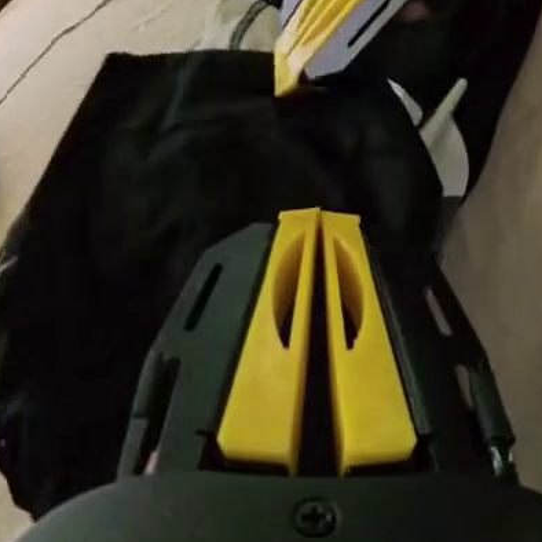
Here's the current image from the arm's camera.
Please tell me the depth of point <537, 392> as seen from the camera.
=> 8.1 inches.
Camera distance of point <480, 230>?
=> 9.9 inches.
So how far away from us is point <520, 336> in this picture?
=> 8.7 inches.
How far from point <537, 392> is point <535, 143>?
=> 7.9 inches.
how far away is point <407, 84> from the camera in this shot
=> 9.6 inches.
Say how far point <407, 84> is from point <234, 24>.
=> 6.8 inches.
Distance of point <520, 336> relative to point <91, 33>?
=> 29.1 inches.
